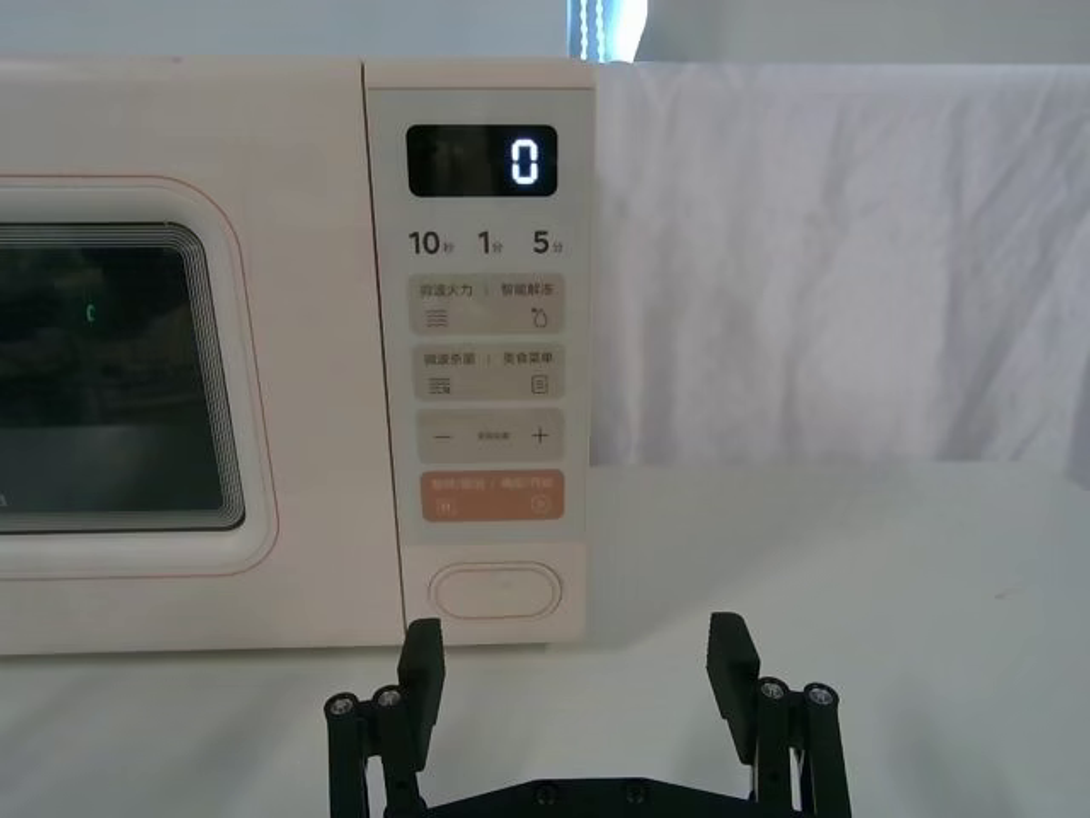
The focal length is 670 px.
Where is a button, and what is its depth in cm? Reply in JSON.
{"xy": [496, 590], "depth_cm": 29.2}
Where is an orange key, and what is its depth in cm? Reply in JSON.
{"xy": [496, 498], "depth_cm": 27.8}
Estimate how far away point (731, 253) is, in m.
0.561
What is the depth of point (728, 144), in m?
0.530
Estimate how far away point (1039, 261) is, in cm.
57.0
